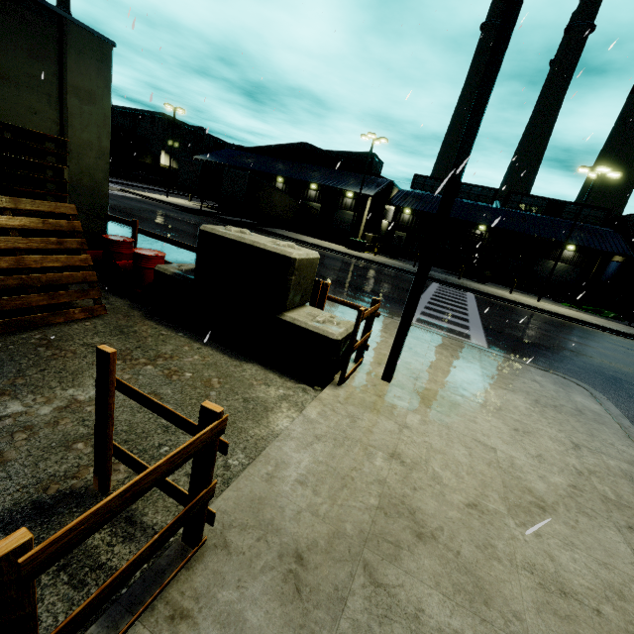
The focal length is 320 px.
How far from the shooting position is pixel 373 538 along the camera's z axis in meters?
2.72

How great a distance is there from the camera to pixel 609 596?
273cm

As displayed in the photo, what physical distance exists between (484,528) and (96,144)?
1004 cm

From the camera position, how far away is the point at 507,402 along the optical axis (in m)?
5.96

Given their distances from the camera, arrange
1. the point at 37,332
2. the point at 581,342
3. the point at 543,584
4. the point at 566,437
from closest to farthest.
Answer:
the point at 543,584 < the point at 37,332 < the point at 566,437 < the point at 581,342

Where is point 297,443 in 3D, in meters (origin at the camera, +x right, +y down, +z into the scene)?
(-0.22, 1.44, 3.61)

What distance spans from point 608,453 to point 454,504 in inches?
145

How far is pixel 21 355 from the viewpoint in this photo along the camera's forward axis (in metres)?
4.17

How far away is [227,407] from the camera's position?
4141 mm

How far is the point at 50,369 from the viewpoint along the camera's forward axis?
4.02 m

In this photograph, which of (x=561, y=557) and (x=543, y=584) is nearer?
(x=543, y=584)

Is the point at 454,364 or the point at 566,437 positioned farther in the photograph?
the point at 454,364

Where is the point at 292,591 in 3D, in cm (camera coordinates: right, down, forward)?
(-17, 191, 220)

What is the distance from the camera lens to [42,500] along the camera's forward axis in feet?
8.27

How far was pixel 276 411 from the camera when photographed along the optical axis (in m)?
4.31

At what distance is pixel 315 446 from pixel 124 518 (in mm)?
1881

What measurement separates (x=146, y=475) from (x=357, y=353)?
4740 mm

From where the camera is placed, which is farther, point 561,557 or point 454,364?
point 454,364

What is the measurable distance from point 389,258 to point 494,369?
27410 millimetres

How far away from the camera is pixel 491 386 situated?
6.51m

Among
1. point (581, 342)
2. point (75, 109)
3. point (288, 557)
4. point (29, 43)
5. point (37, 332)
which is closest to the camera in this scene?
point (288, 557)

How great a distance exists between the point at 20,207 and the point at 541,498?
26.7 feet

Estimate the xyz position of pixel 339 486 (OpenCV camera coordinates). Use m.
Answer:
(0.22, 1.69, 3.16)
